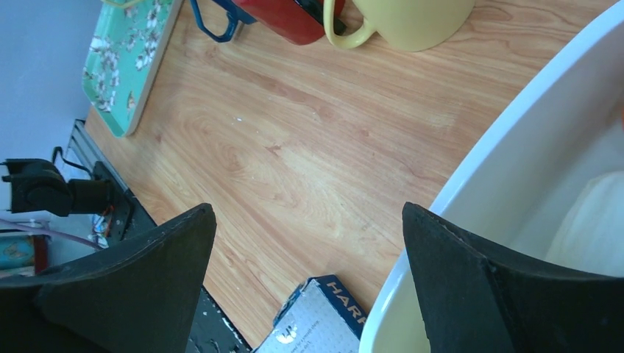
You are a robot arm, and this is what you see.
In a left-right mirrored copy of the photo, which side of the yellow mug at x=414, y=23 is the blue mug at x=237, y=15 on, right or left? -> right
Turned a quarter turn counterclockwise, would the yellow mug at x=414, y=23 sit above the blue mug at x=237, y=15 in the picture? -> yes
